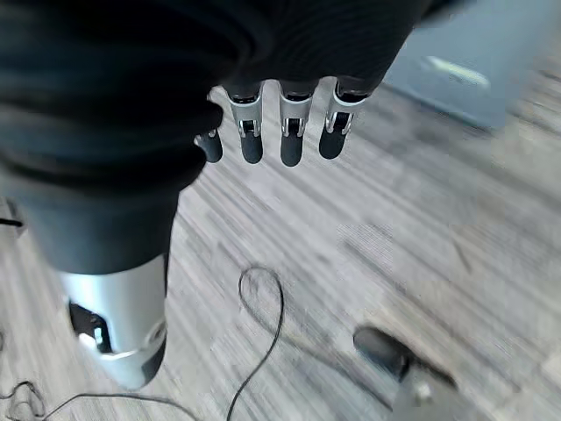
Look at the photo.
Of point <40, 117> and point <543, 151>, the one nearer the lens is point <40, 117>.
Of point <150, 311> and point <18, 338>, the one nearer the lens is point <150, 311>.
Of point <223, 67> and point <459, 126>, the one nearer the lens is point <223, 67>.
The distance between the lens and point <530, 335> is 477 millimetres.
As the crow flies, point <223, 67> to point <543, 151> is 719 millimetres.
